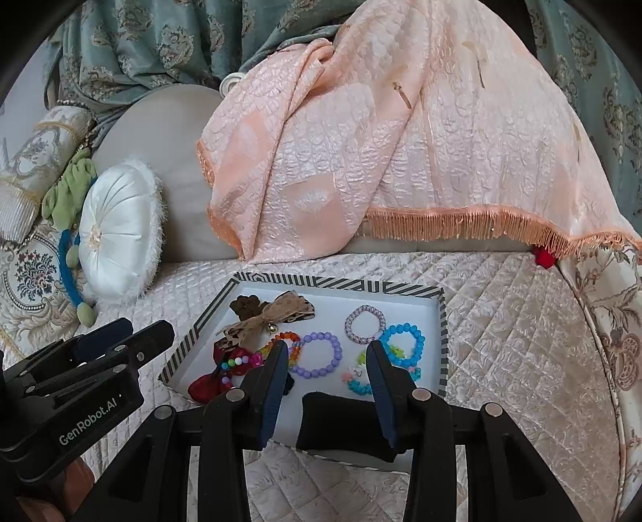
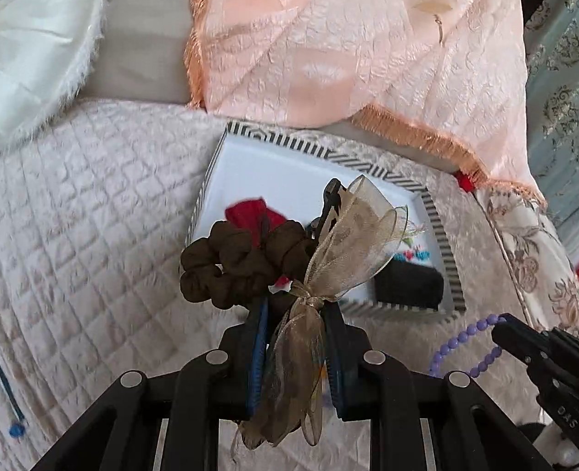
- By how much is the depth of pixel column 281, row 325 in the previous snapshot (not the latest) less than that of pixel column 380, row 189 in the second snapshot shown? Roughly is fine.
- 9cm
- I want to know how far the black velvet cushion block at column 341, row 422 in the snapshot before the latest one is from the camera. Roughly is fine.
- around 19cm
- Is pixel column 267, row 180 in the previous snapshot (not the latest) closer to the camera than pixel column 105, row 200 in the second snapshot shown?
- no
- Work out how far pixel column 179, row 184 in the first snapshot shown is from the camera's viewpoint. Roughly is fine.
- around 48cm
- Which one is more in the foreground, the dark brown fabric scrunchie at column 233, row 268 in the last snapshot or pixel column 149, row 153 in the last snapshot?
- the dark brown fabric scrunchie at column 233, row 268 in the last snapshot
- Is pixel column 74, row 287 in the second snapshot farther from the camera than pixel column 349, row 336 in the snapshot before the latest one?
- no
